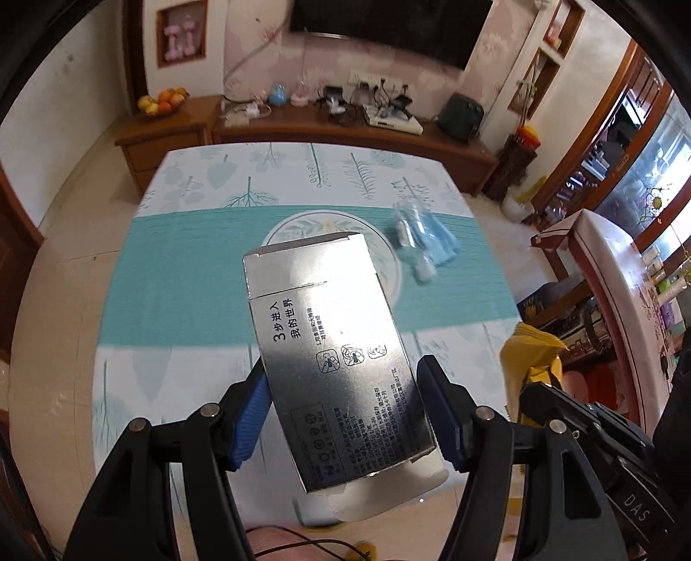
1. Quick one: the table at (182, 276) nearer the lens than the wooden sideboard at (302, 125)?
Yes.
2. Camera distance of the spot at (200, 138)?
Roughly 0.915 meters.
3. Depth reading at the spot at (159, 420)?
0.220 meters.
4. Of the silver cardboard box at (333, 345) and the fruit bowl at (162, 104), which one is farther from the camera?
The fruit bowl is further.
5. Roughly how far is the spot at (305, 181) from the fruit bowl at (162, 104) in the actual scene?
Best guess: 1.080 meters.
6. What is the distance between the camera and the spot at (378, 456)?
The camera is 0.091 meters from the spot at (378, 456).
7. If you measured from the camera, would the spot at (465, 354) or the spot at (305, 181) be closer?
The spot at (465, 354) sits closer.
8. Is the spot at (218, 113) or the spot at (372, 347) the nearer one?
Going with the spot at (372, 347).
